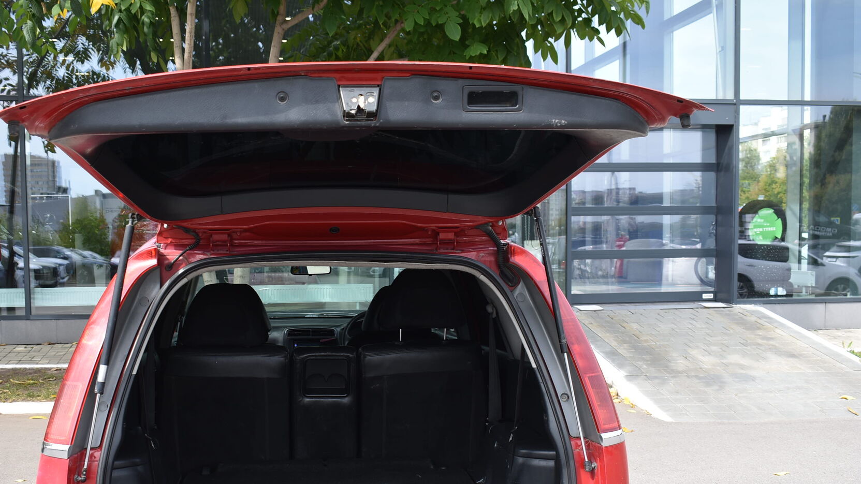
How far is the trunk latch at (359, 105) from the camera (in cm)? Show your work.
Edge pixels: (341, 102), (378, 102)
True size ≈ 7.1 cm
Size in the image = 378 − 341 = 37 px
Focal length ≈ 940 px
Depth = focal length × true size ÷ size in the image = 940 × 7.1 ÷ 37 = 180.4 cm
